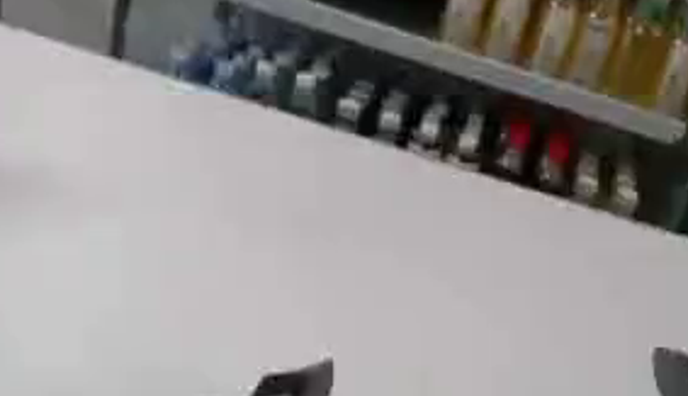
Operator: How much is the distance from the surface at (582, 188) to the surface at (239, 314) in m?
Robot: roughly 1.05 metres
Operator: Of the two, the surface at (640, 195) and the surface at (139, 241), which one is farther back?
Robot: the surface at (640, 195)
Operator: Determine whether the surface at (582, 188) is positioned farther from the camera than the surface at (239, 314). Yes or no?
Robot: yes
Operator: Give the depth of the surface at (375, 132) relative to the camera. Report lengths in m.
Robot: roughly 1.45 metres
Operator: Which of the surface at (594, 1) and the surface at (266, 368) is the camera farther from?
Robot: the surface at (594, 1)
